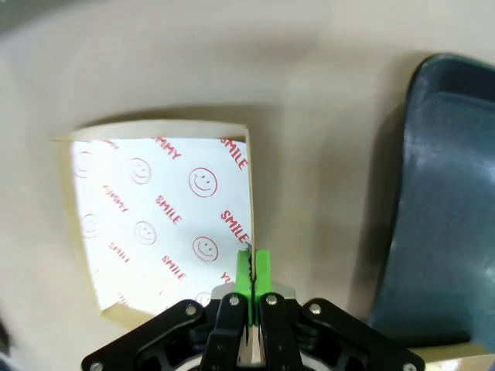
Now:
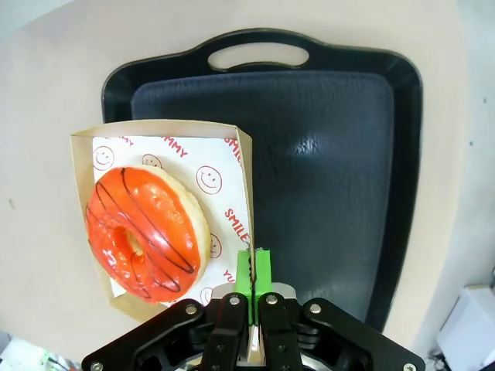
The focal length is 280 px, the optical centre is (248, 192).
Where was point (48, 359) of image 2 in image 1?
out of view
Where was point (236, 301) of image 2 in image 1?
on the gripper
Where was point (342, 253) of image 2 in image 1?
out of view
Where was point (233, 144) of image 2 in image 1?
moved
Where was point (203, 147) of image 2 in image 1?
moved
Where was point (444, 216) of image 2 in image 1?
out of view
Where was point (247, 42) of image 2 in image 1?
out of view
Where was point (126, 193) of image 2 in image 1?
moved
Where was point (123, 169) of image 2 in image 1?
moved
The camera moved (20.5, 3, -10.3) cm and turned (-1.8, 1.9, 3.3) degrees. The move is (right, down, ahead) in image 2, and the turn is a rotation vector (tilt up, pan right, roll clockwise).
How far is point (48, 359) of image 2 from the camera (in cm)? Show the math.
Same point in image 1: out of view, so can't triangulate
Depth by eye ≈ 61.0 cm
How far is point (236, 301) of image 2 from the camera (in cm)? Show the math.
Same point in image 1: it moves with the camera, so can't triangulate
Depth by eye ≈ 10.1 cm
